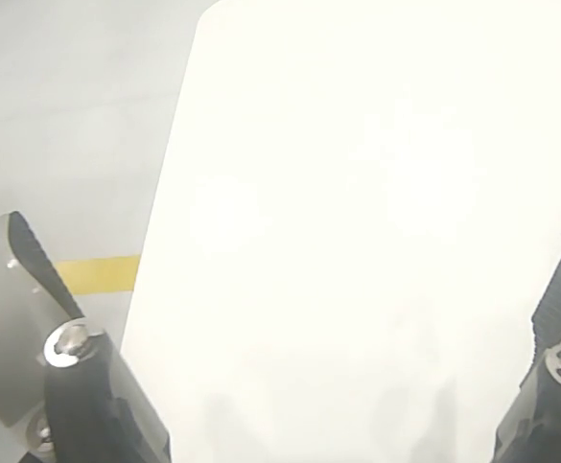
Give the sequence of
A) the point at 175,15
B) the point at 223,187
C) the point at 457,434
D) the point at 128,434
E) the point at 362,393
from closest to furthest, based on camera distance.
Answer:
the point at 128,434 < the point at 457,434 < the point at 362,393 < the point at 223,187 < the point at 175,15

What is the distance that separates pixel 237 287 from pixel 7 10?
2628 mm

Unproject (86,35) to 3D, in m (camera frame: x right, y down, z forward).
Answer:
(-0.806, -0.814, 1.959)

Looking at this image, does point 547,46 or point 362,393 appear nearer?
point 362,393

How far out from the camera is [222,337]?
0.29 m

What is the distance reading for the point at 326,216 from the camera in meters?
0.33

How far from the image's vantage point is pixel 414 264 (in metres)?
0.29

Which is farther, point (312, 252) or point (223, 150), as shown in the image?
point (223, 150)

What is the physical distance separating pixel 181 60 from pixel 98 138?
1.363 ft

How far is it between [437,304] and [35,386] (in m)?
0.23

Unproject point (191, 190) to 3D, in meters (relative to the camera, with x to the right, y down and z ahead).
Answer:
(-0.070, -0.033, 0.374)

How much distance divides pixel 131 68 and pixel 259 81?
4.884 ft

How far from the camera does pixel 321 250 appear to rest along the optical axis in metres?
0.31

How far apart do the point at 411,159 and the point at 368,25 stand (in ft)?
0.60

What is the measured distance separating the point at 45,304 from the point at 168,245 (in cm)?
26.2

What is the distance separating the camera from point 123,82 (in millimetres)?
1699

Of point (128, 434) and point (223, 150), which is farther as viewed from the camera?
point (223, 150)

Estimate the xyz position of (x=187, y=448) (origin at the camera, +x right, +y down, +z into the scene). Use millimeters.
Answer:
(-51, 120, 262)

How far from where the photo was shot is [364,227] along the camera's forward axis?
31.4 cm

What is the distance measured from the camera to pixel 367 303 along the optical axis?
0.28 meters

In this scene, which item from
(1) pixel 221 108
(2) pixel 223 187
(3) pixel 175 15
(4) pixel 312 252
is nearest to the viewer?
(4) pixel 312 252

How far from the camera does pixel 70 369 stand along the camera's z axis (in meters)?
0.08

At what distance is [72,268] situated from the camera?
4.196 ft
